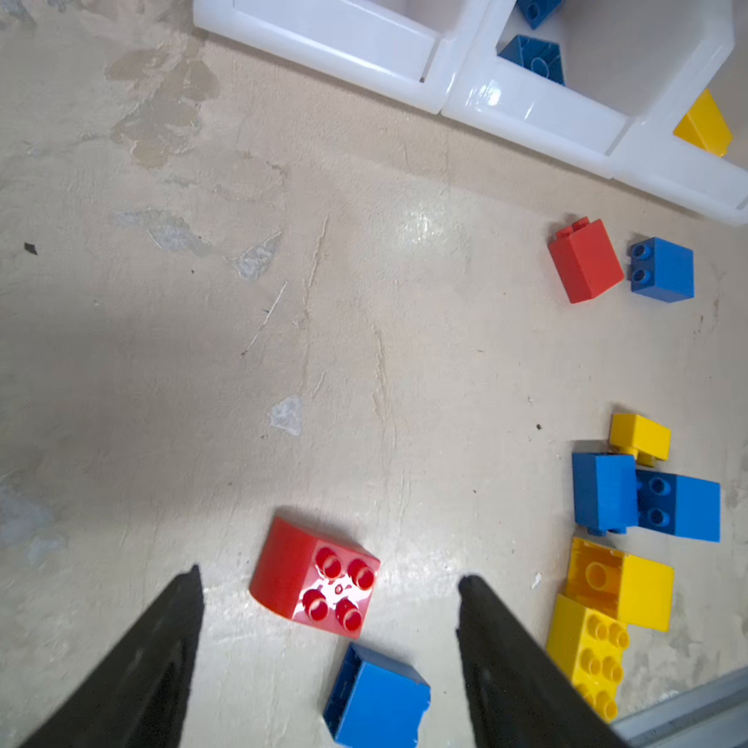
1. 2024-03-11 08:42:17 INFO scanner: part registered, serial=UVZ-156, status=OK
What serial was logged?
The logged serial was UVZ-156.
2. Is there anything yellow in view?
Yes, there are yellow things in view.
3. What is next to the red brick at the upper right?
A blue brick.
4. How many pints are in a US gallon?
There are 8 pints in a US gallon.
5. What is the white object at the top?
It is a pair of joined white plastic bins.
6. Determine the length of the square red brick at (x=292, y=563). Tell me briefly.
close to 5.1 centimetres
